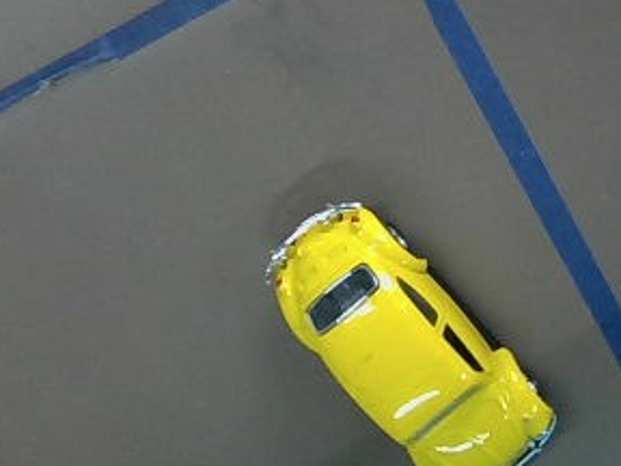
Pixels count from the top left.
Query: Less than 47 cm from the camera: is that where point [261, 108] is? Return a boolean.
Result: true
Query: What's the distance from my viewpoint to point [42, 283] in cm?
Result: In camera coordinates, point [42, 283] has a depth of 36.4 cm.
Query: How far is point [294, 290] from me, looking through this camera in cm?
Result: The distance from the camera to point [294, 290] is 33.3 cm.
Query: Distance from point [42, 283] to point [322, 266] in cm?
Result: The distance of point [322, 266] from point [42, 283] is about 10.2 cm.
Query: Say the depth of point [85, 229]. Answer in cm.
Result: By my estimate, point [85, 229] is 35.7 cm from the camera.
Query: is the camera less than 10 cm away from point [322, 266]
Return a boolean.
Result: false
